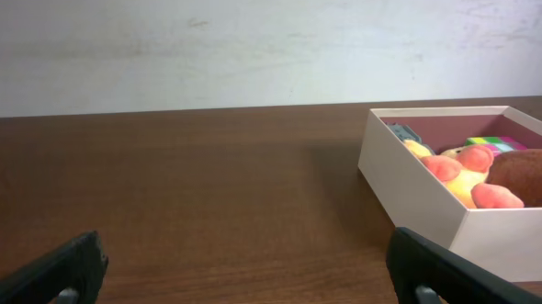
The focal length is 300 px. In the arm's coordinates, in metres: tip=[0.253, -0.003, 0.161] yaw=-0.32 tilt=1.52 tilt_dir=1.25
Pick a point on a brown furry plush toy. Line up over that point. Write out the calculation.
Brown furry plush toy: pixel (516, 169)
Going straight down, the gripper lands: below the picture
Error right in the picture ~ 0.268 m
Error up in the picture ~ 0.176 m
Picture right, in the arm's axes = (cos(yaw), sin(yaw)) = (cos(-0.32), sin(-0.32)) = (0.949, -0.315)
Picture up, in the arm's axes = (-sin(yaw), cos(yaw)) = (0.315, 0.949)
Move = error right * picture right + error up * picture up = 0.268 * (0.949, -0.315) + 0.176 * (0.315, 0.949) = (0.310, 0.083) m
New position = tip + move = (0.253, -0.003) + (0.310, 0.083) = (0.563, 0.080) m
Length of the move = sqrt(0.310**2 + 0.083**2) = 0.321 m
Lined up before the move (within 0.02 m)? 0.321 >= 0.02, so no
